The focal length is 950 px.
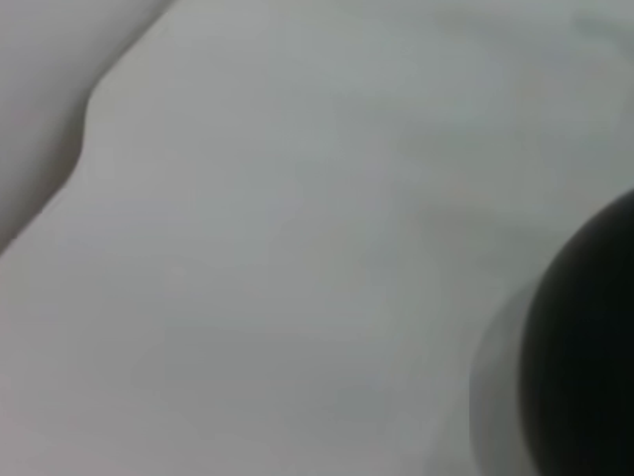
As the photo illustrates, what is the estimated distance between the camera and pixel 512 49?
0.424 m

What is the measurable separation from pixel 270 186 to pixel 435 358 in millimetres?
107

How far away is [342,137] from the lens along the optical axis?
0.399 meters

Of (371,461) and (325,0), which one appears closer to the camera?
(371,461)

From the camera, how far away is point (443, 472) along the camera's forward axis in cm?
29.4

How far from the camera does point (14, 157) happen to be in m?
0.411

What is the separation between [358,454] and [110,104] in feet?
0.689

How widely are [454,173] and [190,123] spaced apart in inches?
4.63

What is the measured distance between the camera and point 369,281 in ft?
1.144

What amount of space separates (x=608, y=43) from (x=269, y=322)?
20.1 cm

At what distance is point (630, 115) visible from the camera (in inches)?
15.35

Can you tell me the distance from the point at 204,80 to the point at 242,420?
0.588 feet

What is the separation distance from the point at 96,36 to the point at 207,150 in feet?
0.254

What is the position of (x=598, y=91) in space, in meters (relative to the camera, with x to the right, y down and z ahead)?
(0.118, -0.061, 0.401)

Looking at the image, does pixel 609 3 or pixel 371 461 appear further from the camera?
pixel 609 3

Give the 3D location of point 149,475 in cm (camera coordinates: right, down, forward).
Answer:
(-5.3, 7.5, 30.5)

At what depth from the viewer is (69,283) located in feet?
1.201

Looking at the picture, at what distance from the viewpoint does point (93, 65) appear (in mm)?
438

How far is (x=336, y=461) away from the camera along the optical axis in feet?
0.984

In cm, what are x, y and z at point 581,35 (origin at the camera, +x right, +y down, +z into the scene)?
(11.7, -9.0, 42.5)

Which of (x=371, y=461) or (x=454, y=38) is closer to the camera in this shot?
(x=371, y=461)
